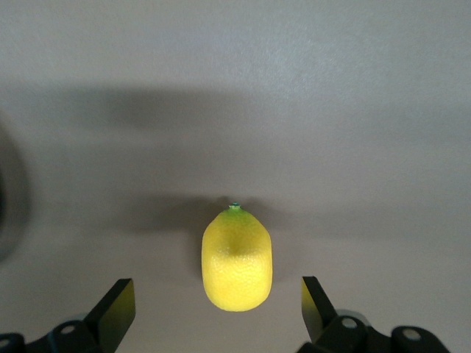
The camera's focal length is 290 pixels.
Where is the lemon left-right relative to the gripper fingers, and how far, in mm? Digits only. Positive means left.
-11
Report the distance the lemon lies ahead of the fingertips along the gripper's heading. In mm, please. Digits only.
54
